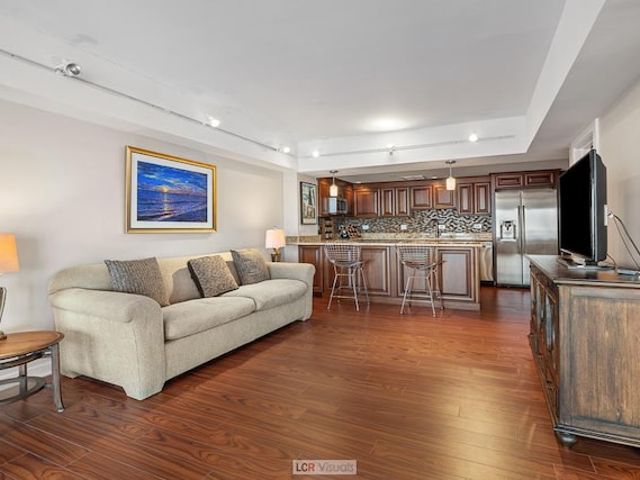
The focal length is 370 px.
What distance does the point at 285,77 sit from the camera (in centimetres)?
333

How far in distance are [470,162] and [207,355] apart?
4.29 meters

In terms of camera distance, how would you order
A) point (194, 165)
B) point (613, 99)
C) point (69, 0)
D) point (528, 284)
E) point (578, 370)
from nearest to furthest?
1. point (578, 370)
2. point (69, 0)
3. point (613, 99)
4. point (194, 165)
5. point (528, 284)

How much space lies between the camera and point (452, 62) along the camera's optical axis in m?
3.05

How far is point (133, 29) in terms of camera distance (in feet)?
8.30

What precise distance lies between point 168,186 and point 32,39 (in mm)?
1655

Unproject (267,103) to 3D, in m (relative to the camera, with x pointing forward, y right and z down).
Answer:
(4.05, -0.58, -1.49)

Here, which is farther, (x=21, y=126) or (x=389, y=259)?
(x=389, y=259)

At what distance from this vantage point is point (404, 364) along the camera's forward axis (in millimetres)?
2983

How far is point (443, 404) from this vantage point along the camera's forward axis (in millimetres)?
2315

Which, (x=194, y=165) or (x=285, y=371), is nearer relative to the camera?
(x=285, y=371)

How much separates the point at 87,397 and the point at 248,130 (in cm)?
333

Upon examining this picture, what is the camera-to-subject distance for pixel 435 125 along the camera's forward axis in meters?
4.90

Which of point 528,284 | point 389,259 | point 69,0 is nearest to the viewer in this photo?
point 69,0

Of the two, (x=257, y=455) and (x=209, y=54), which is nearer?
(x=257, y=455)

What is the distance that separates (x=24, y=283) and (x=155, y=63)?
199cm

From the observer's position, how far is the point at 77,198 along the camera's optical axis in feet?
10.3

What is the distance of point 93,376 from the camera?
2.72m

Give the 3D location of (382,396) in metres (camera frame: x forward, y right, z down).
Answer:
(2.44, 0.42, 1.04)

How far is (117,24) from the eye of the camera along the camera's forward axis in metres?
2.46

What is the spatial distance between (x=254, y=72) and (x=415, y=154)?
271 centimetres

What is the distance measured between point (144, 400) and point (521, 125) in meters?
4.86

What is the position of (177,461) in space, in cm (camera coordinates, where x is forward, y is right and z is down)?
(181, -69, 108)
